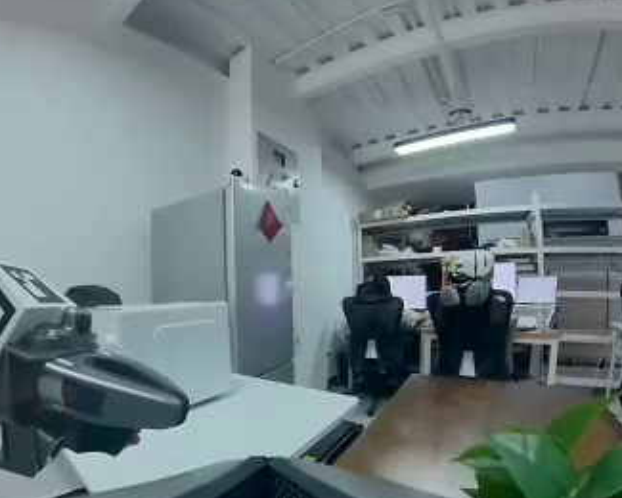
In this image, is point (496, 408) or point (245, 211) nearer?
point (496, 408)

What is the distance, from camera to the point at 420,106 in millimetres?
2986

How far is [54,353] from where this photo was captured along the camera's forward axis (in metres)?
0.15

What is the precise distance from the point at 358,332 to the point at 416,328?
58.3 cm

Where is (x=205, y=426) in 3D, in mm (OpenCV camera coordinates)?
(-215, 360, 497)

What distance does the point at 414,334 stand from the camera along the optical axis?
8.297 feet

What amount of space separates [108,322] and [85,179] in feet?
3.53

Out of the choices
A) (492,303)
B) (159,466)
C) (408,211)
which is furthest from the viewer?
(408,211)

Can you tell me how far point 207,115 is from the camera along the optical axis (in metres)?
1.94

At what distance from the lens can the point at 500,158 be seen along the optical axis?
129.91 inches

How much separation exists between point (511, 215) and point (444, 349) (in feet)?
6.49

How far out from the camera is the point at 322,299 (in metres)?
2.56

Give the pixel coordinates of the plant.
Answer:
(586, 485)

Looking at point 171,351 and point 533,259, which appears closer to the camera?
point 171,351

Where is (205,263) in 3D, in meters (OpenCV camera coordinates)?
(-0.445, 0.050, 1.190)

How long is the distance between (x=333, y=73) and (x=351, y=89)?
438mm

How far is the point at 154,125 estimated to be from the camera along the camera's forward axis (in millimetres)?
1556

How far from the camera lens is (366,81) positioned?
263.1 centimetres
